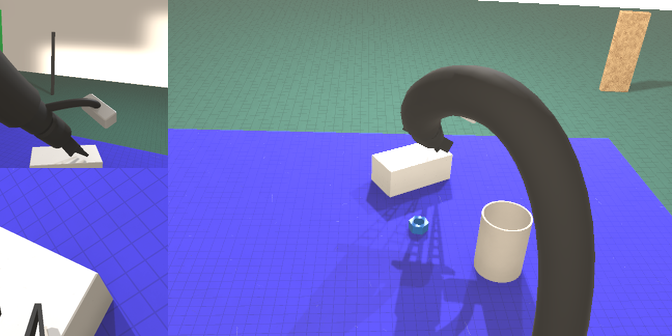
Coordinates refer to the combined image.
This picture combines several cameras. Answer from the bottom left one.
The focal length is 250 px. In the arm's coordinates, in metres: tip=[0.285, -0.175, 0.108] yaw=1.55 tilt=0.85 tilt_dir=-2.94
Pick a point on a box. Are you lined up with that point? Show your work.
Box: pixel (17, 290)
Where the gripper would land if lowered vertically: (27, 312)
Error right in the picture ≈ -0.007 m
Error up in the picture ≈ 0.012 m
Picture right, in the arm's axes = (cos(yaw), sin(yaw)) = (cos(1.55), sin(1.55)) = (0.021, 1.000)
Picture up, in the arm's axes = (-sin(yaw), cos(yaw)) = (-1.000, 0.021)
Move = error right × picture right + error up × picture up = -0.007 × (0.021, 1.000) + 0.012 × (-1.000, 0.021) = (-0.012, -0.007) m
New position = tip + move = (0.285, -0.175) + (-0.012, -0.007) = (0.273, -0.182) m
Length of the move = √((-0.012)² + (-0.007)²) = 0.014 m
Lined up (within 0.02 m)? 0.014 < 0.02, so yes
